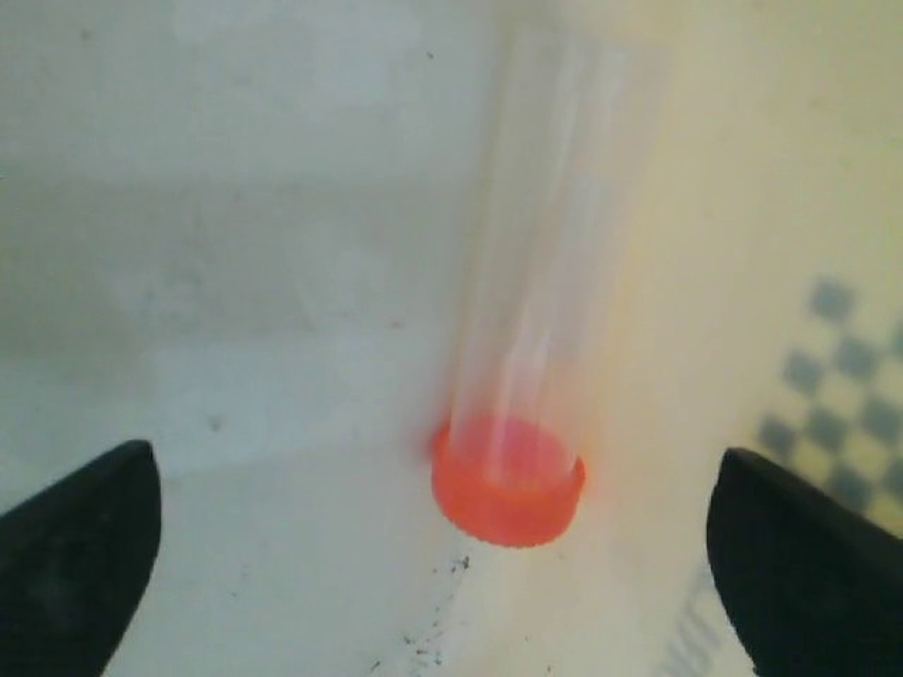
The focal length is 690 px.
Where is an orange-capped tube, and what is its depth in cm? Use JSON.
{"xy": [510, 473], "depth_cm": 15.4}
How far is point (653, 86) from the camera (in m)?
0.130
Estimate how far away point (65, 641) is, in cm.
7.3
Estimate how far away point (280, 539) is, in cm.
15.7
